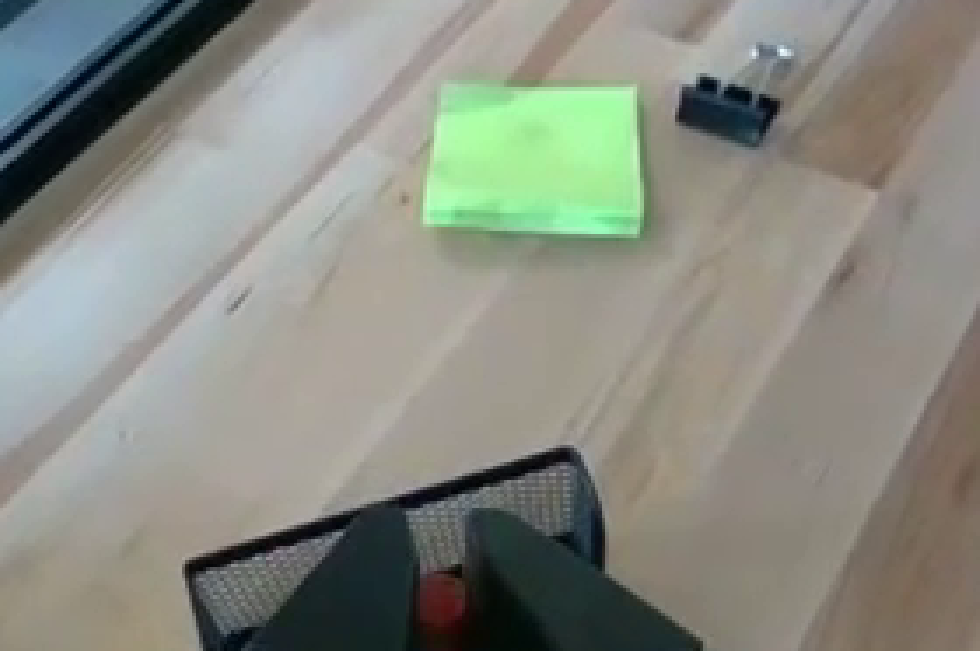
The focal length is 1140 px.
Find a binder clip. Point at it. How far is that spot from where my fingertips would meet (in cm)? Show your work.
Where the fingertips would meet: at (462, 568), depth ~ 11.0 cm
Binder clip: at (736, 110), depth ~ 41.5 cm
Forward = object depth - fingertip depth = 41.5 - 11.0 = 30.5 cm
Right of the fingertips ~ 12.9 cm
Down from the fingertips ~ -11.4 cm
Distance = sqrt(forward**2 + right**2 + down**2) = sqrt(30.5**2 + 12.9**2 + (-11.4)**2) = 35.0 cm
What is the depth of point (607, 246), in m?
0.40
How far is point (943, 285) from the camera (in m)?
0.37
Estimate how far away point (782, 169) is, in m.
0.41
